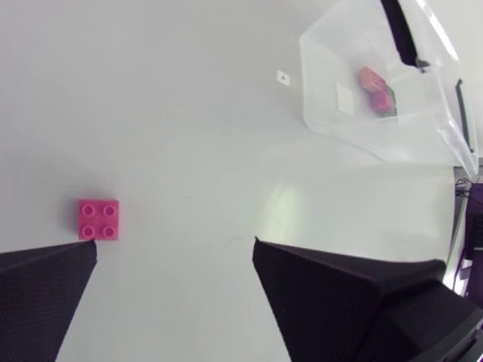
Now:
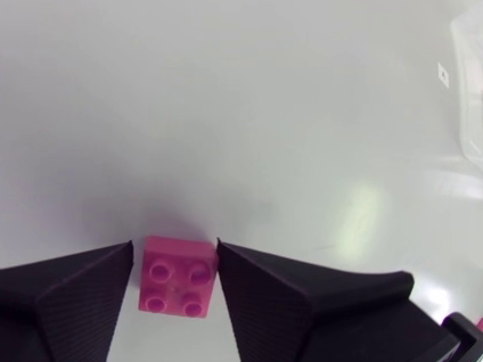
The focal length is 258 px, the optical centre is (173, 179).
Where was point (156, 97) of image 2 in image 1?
[78, 122]
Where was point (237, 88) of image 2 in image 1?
[121, 113]
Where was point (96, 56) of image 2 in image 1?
[43, 101]
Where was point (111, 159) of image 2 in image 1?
[55, 159]
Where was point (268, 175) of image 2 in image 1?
[143, 158]
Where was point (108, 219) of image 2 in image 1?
[56, 193]
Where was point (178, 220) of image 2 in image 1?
[95, 188]
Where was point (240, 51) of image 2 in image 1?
[122, 92]
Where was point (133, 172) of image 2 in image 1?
[68, 164]
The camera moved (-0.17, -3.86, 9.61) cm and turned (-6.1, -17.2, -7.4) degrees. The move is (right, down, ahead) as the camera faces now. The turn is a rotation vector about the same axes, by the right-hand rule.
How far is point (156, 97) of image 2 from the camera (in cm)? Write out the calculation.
Match in image 1: (78, 122)
Lens distortion: too large to triangulate
Estimated depth ~ 11.5 cm
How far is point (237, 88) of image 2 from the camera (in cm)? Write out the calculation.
Match in image 1: (121, 113)
Lens distortion: too large to triangulate
Estimated depth ~ 11.3 cm
